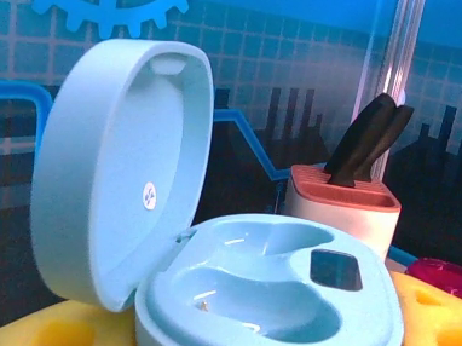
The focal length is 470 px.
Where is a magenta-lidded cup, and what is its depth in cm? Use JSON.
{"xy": [442, 275], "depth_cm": 61.5}
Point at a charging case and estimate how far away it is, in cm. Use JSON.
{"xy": [267, 315], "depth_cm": 7.0}
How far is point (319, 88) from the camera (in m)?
0.809
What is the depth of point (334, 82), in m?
0.833
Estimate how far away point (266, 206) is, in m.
0.793
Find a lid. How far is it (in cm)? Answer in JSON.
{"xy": [125, 145], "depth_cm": 7.5}
